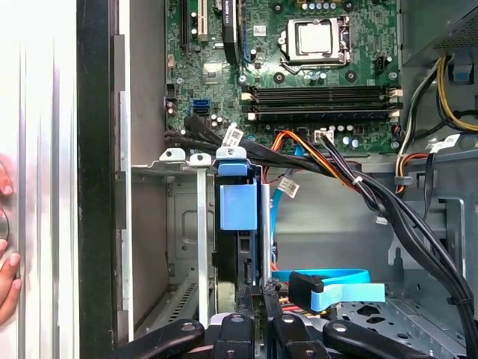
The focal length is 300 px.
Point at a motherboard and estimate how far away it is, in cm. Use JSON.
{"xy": [308, 67], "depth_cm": 30.8}
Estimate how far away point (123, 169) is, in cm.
16.1
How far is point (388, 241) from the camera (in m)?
0.32
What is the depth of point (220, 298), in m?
0.17
